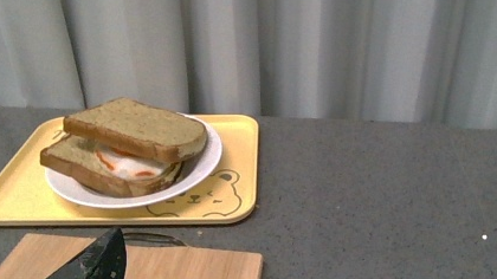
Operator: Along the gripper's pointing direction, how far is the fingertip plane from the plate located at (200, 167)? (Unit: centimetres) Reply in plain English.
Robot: Ignoring sideways offset, the plate located at (200, 167) is ahead of the fingertips along the tool axis by 36.9 cm.
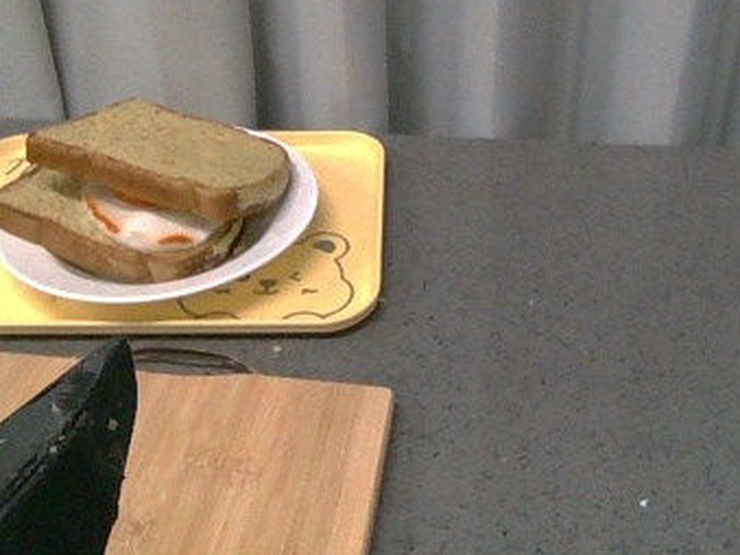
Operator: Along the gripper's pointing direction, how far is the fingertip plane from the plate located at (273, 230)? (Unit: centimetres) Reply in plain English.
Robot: Ignoring sideways offset, the plate located at (273, 230) is ahead of the fingertips along the tool axis by 36.6 cm.
